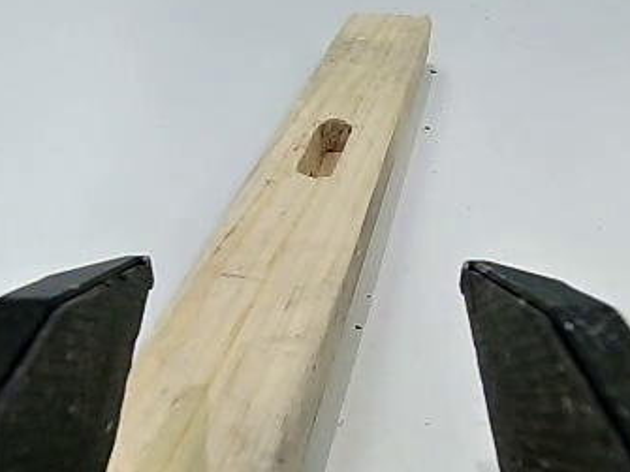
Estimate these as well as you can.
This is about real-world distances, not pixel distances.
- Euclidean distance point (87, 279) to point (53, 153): 5.0in.
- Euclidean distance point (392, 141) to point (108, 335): 4.6in.
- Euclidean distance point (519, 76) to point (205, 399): 8.4in.
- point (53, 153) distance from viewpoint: 7.5in.
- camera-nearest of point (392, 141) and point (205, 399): Point (205, 399).
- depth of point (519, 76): 10.0in.
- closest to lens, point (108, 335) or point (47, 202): Point (108, 335).
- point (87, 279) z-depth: 3.2in.
